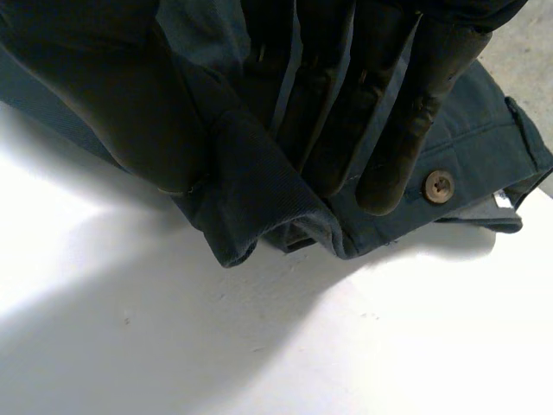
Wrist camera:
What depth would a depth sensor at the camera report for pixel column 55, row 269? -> 115 mm.
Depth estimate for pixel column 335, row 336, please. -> 152 mm.
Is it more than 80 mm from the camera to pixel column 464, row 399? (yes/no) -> Yes.
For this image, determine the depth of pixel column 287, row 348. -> 136 mm.
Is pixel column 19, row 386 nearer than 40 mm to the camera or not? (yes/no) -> No.
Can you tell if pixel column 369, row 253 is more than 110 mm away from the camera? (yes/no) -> Yes.
